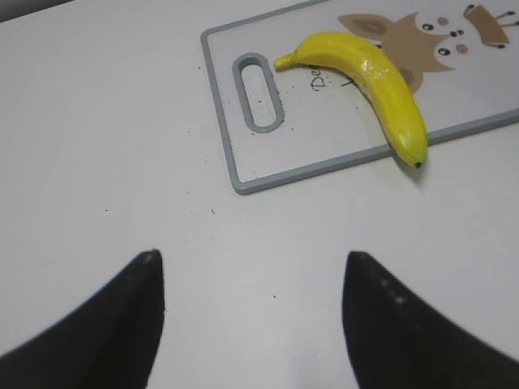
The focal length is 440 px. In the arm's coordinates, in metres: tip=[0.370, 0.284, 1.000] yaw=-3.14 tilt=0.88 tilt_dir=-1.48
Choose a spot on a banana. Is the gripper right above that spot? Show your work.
Banana: at (344, 52)
Spot straight below the gripper: (283, 372)
Offset right in the image ~ 0.071 m
Offset up in the image ~ 0.287 m
Image right, in the arm's axes = (cos(yaw), sin(yaw)) = (cos(-3.14), sin(-3.14)) = (-1.000, -0.002)
Image up, in the arm's axes = (-sin(yaw), cos(yaw)) = (0.002, -1.000)
Move = offset right * image right + offset up * image up = 0.071 * (-1.000, -0.002) + 0.287 * (0.002, -1.000) = (-0.070, -0.287) m
Target = tip + move = (0.370, 0.284) + (-0.070, -0.287) = (0.300, -0.003) m
Distance to move = sqrt((-0.070)**2 + (-0.287)**2) = 0.295 m
Lined up (within 0.02 m)? 0.295 >= 0.02, so no
